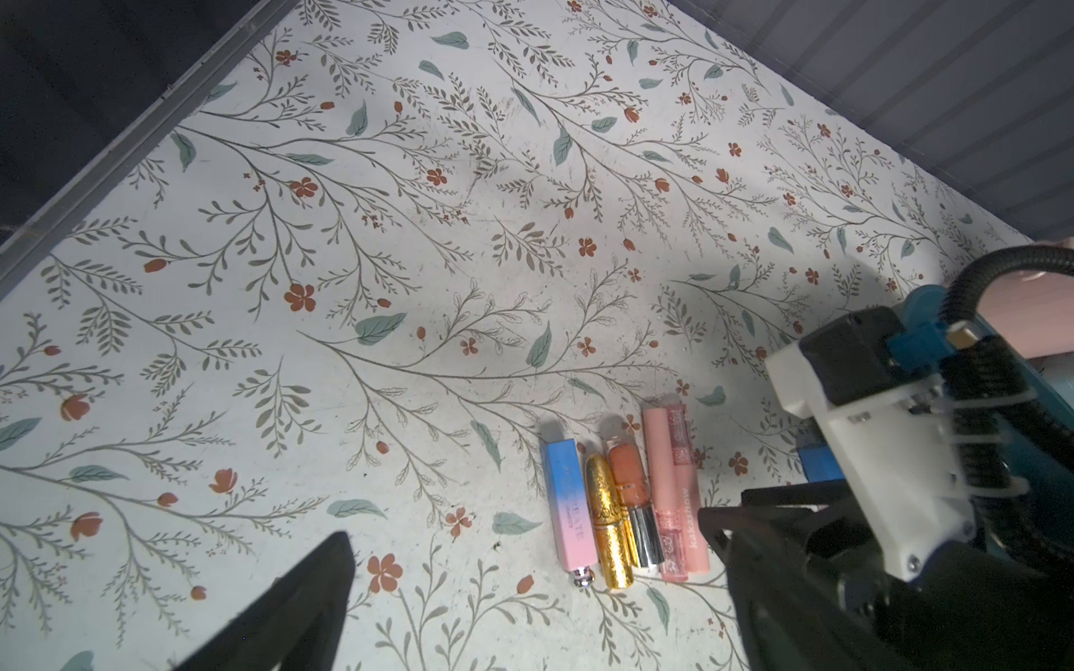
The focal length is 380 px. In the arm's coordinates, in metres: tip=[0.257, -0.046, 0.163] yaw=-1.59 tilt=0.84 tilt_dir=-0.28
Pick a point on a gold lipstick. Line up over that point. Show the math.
Gold lipstick: at (609, 523)
Where the gripper would land: (468, 504)
Error right in the picture ≈ 0.085 m
Error up in the picture ≈ -0.010 m
Picture right, in the arm's axes = (cos(yaw), sin(yaw)) = (cos(-1.59), sin(-1.59)) = (-0.019, -1.000)
Picture up, in the arm's axes = (-sin(yaw), cos(yaw)) = (1.000, -0.019)
Move = error right × picture right + error up × picture up = 0.085 × (-0.019, -1.000) + (-0.010) × (1.000, -0.019) = (-0.012, -0.085) m
Goal = tip + move = (0.257, -0.046) + (-0.012, -0.085) = (0.245, -0.131) m
Length of the move = √((-0.012)² + (-0.085)²) = 0.086 m
Lined up to begin with (within 0.02 m)? 0.086 ≥ 0.02, so no
